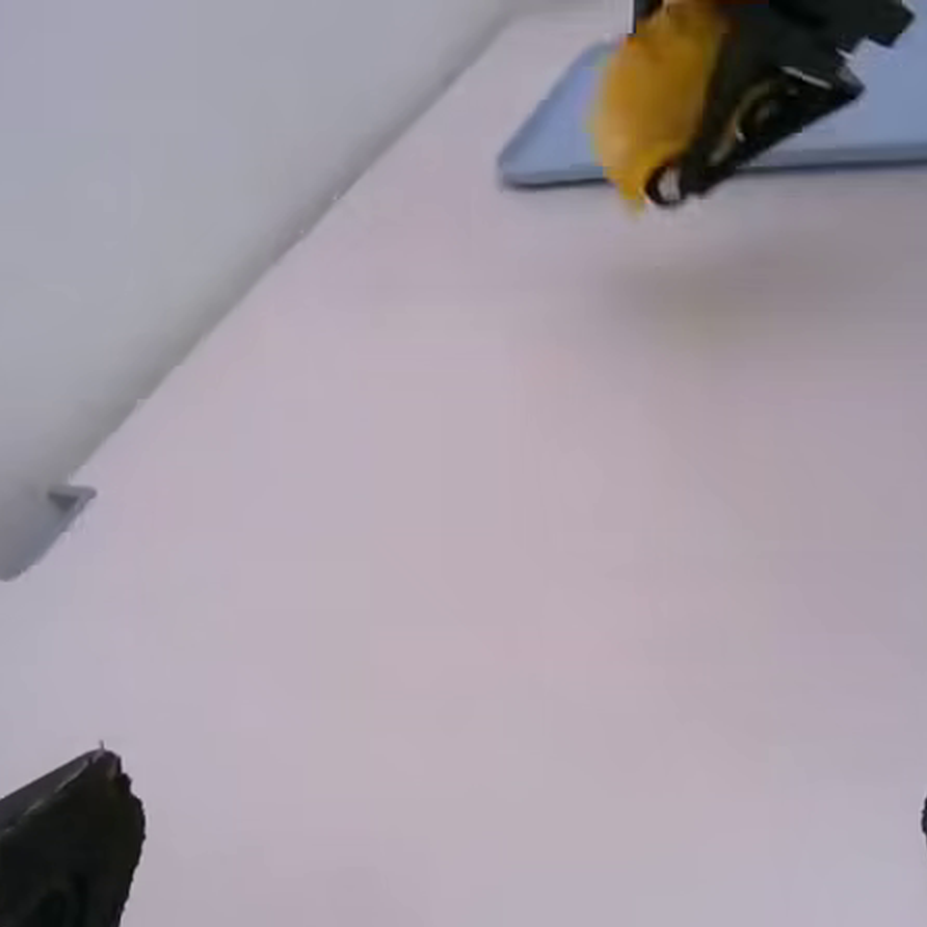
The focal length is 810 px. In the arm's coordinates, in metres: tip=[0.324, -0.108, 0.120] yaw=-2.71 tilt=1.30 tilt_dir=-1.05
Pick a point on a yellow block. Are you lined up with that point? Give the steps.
Yellow block: at (651, 107)
Going straight down, the gripper lands: below the picture
Gap right in the picture ≈ 0.048 m
Gap up in the picture ≈ 0.326 m
Picture right, in the arm's axes = (cos(yaw), sin(yaw)) = (cos(-2.71), sin(-2.71)) = (-0.908, -0.418)
Picture up, in the arm's axes = (-sin(yaw), cos(yaw)) = (0.418, -0.908)
Move = gap right × picture right + gap up × picture up = 0.048 × (-0.908, -0.418) + 0.326 × (0.418, -0.908) = (0.093, -0.316) m
New position = tip + move = (0.324, -0.108) + (0.093, -0.316) = (0.417, -0.424) m
Length of the move = √(0.093² + (-0.316)²) = 0.329 m
Lined up (within 0.02 m)? 0.329 ≥ 0.02, so no
